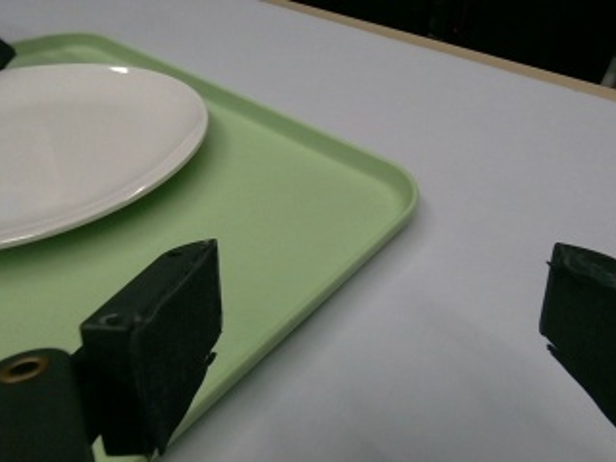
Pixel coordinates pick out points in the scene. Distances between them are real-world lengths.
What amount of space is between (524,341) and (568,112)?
236 millimetres

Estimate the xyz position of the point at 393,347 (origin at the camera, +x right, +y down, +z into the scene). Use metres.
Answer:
(0.035, 0.048, 0.169)

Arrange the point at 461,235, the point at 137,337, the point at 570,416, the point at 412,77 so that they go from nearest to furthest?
1. the point at 137,337
2. the point at 570,416
3. the point at 461,235
4. the point at 412,77

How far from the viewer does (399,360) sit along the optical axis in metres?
0.16

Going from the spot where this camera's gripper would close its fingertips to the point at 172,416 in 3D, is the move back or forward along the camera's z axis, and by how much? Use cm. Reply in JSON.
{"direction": "back", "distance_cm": 3.8}

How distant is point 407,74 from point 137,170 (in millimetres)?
246

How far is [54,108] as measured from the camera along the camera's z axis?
12.03 inches

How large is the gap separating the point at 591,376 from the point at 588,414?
91 millimetres

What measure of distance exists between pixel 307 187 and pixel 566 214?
149mm

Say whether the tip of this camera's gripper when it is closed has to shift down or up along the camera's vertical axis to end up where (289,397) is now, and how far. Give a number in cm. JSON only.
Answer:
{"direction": "down", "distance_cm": 5.5}

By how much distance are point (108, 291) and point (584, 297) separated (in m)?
0.18

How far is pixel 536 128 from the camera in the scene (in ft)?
0.98

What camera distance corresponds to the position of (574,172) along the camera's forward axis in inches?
10.10

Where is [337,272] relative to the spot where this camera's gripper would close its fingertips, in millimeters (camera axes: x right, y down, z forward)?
(-4, 12, 71)

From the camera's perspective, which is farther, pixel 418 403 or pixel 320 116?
pixel 320 116

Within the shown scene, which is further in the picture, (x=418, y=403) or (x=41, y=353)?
(x=418, y=403)

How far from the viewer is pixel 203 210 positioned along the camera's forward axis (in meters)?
0.23

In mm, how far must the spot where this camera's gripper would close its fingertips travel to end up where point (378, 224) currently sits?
107

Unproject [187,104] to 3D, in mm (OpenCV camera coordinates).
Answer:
(-79, -84, 283)

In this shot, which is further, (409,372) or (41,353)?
(409,372)

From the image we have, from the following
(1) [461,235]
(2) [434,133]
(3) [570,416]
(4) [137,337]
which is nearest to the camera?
(4) [137,337]

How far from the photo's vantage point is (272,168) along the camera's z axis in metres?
0.25

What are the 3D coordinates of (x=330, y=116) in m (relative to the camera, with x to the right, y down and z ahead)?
(0.017, -0.085, 0.312)

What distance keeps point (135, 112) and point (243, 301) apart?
0.18 metres

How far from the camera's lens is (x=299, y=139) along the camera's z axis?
0.27 m

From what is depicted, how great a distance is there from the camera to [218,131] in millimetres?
285

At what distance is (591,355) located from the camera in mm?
77
